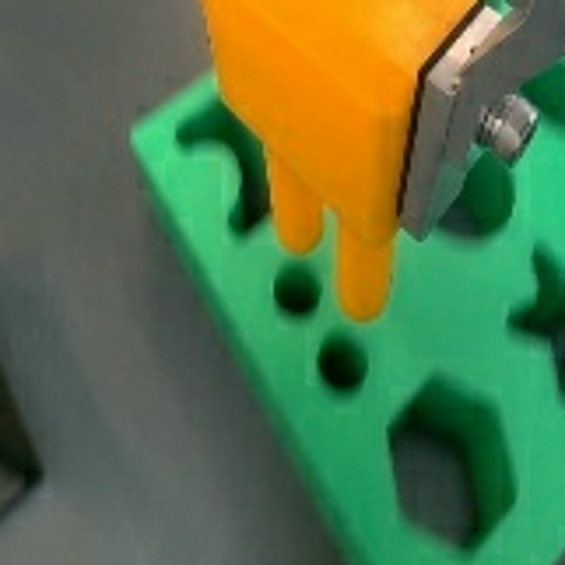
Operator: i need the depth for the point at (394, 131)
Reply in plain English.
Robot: The camera sees the point at (394, 131) at a depth of 4.5 in.
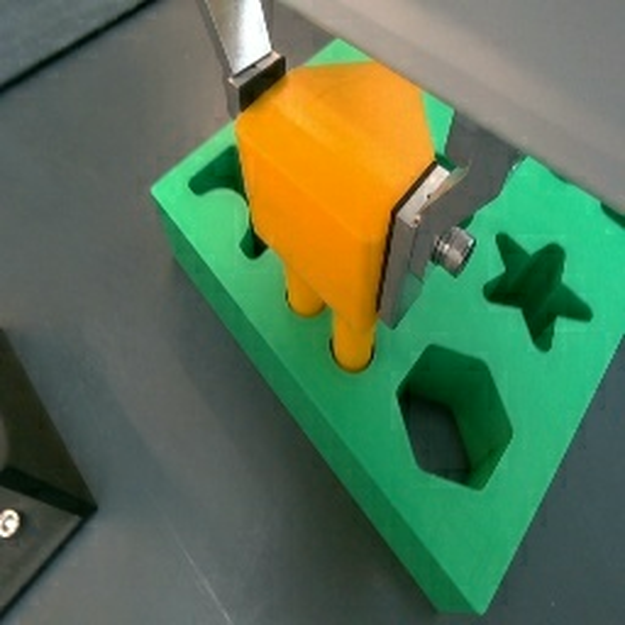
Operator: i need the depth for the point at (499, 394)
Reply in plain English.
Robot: The camera sees the point at (499, 394) at a depth of 7.0 in.
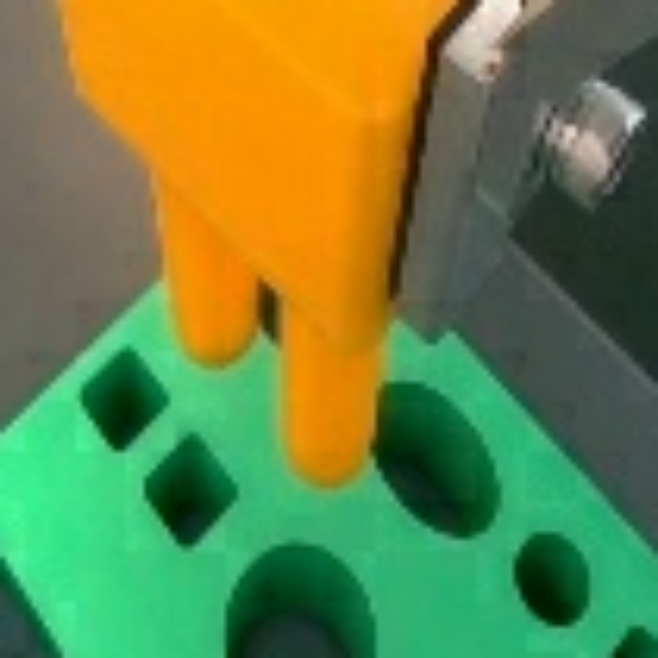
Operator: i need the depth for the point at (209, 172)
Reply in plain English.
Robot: The camera sees the point at (209, 172) at a depth of 5.5 in.
